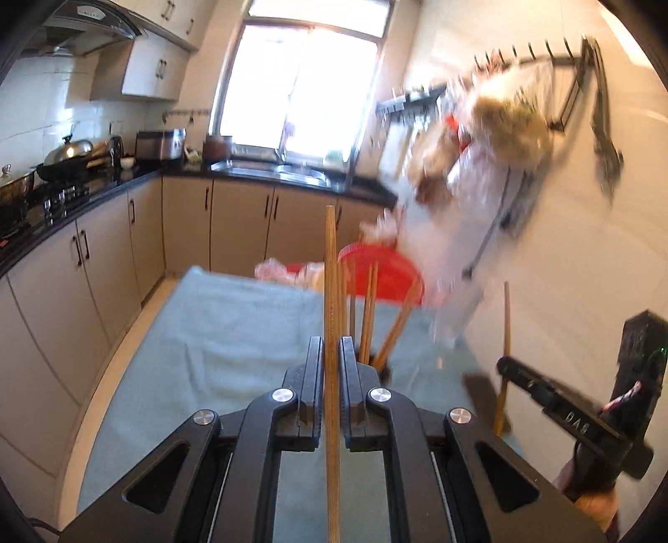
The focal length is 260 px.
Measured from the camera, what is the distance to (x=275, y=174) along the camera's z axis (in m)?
1.41

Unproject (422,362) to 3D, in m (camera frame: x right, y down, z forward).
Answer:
(0.187, 0.174, 0.490)

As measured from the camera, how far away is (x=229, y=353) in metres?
0.40

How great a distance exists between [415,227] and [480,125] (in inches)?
27.61

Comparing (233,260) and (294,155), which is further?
(294,155)

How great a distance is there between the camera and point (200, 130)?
151.7 centimetres

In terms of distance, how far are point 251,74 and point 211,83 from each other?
31.2cm

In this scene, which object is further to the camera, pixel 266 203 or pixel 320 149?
pixel 320 149

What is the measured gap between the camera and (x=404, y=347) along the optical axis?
51.9 centimetres

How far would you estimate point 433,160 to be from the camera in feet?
2.84

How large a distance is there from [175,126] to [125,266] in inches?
47.42

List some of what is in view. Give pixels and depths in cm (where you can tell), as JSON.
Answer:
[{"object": "teal tablecloth", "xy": [234, 330], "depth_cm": 44.1}, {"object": "wooden chopstick", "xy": [330, 267]}]

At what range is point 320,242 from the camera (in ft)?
5.04

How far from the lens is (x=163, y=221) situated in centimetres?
133.7

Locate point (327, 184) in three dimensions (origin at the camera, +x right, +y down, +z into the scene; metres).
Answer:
(-0.026, -0.555, 1.457)

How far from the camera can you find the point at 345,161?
5.933 feet

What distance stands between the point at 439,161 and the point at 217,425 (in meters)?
1.03

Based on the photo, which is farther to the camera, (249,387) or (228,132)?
(228,132)
